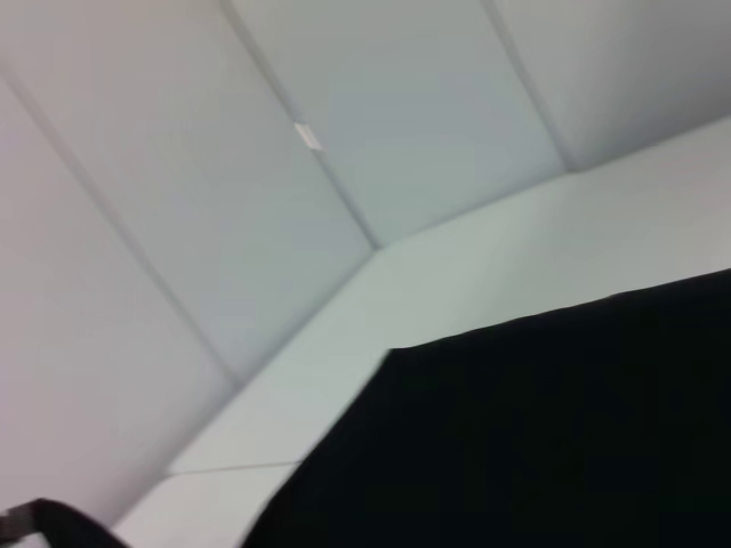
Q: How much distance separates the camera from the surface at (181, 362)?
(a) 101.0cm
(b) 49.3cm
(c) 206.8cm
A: (a) 101.0cm
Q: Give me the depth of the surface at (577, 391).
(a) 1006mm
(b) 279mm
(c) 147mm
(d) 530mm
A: (d) 530mm
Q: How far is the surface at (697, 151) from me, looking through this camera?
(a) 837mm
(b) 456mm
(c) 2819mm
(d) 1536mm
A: (a) 837mm
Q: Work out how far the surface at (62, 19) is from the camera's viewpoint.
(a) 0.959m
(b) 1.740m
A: (a) 0.959m
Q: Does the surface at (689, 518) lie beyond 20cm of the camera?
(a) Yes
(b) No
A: (a) Yes
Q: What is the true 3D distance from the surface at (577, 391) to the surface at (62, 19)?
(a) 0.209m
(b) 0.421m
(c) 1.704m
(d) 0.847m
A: (d) 0.847m
